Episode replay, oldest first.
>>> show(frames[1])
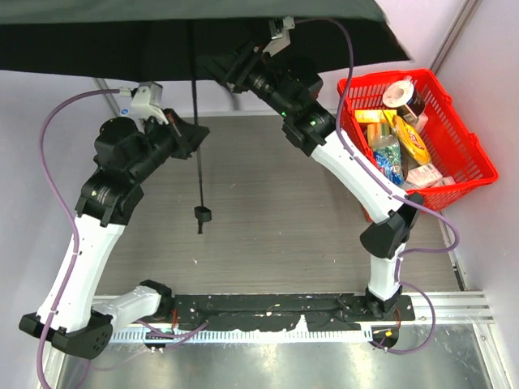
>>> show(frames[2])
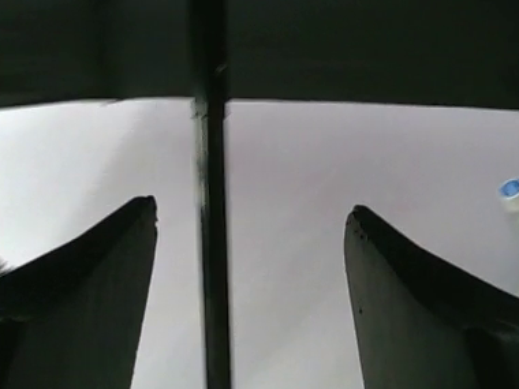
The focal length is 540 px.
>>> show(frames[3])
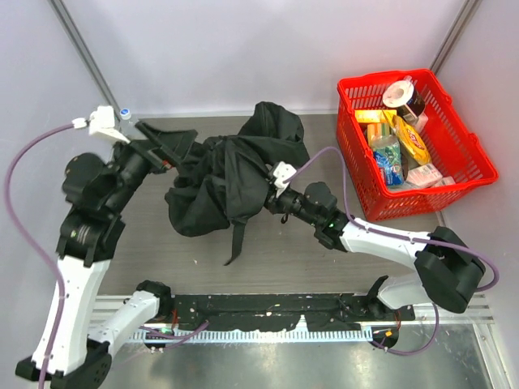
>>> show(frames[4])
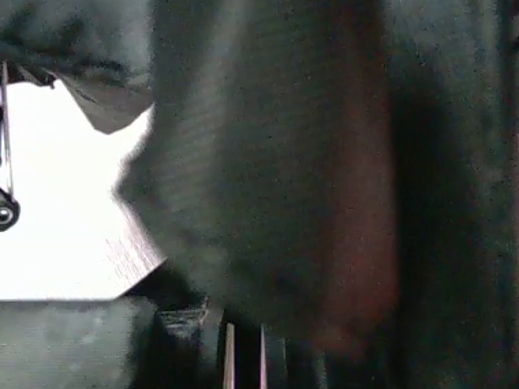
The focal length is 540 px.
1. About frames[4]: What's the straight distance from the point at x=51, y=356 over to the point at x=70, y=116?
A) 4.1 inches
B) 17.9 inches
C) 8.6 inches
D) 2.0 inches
B
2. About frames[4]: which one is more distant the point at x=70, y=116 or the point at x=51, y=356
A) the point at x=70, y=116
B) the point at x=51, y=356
A
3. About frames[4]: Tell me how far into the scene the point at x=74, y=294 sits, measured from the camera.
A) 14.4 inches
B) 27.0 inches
A
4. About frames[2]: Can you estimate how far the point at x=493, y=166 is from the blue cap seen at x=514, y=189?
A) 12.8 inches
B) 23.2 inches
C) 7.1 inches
C
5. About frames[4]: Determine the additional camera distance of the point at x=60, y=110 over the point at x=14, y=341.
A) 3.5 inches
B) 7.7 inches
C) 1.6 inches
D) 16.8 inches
D
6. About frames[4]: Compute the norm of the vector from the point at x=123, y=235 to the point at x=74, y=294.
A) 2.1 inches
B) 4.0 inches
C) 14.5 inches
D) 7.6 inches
A
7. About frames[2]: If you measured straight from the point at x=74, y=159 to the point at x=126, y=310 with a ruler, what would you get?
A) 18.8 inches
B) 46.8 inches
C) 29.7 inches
A
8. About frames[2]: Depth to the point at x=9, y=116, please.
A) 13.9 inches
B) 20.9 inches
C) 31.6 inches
B
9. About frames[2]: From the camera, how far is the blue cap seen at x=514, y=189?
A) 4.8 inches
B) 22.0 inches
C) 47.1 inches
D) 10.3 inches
B
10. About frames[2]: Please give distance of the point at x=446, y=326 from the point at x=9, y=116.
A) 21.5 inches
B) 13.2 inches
A
